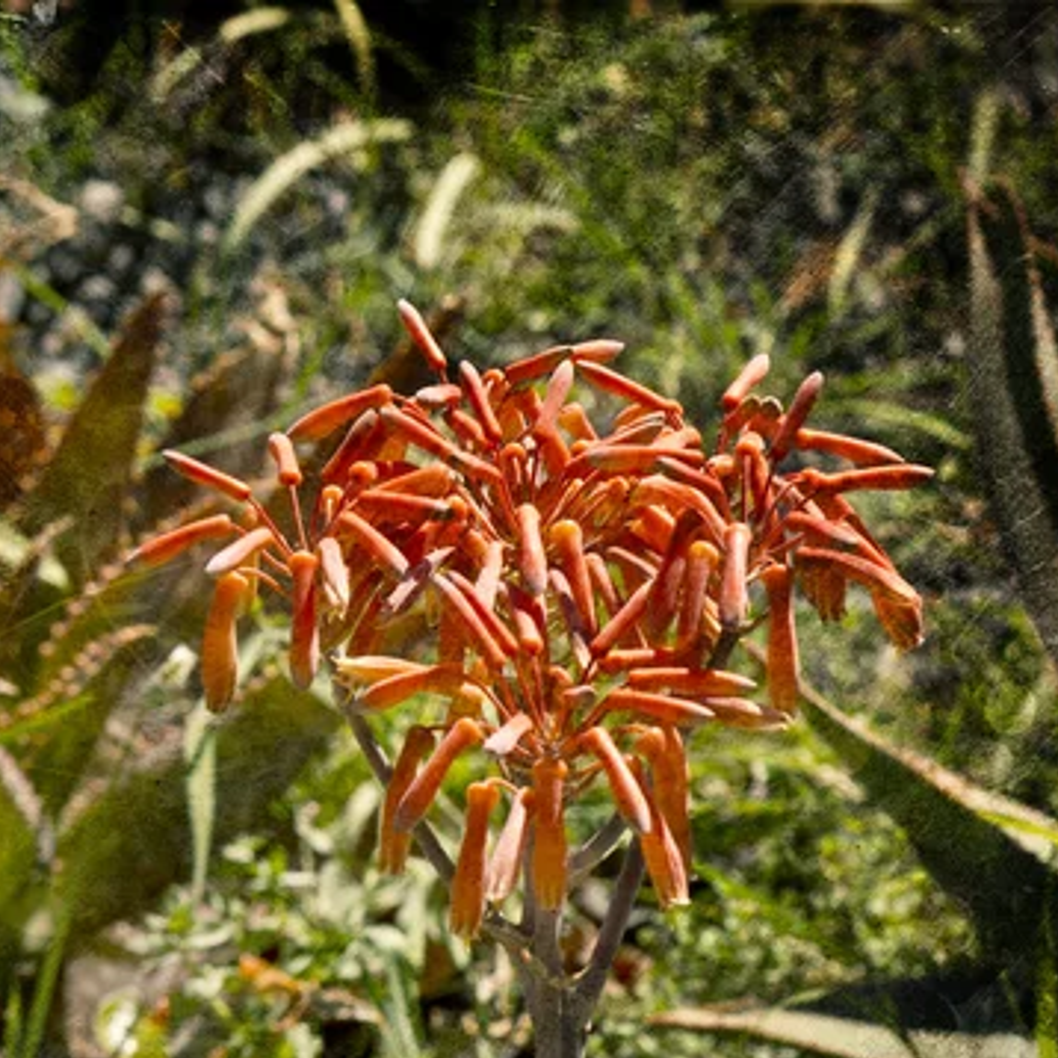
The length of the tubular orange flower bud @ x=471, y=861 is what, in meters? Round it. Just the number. 0.03
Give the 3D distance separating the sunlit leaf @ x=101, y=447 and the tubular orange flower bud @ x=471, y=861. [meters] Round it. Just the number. 0.34
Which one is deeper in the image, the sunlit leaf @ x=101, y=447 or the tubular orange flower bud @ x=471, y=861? sunlit leaf
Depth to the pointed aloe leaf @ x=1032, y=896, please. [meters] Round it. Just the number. 0.65
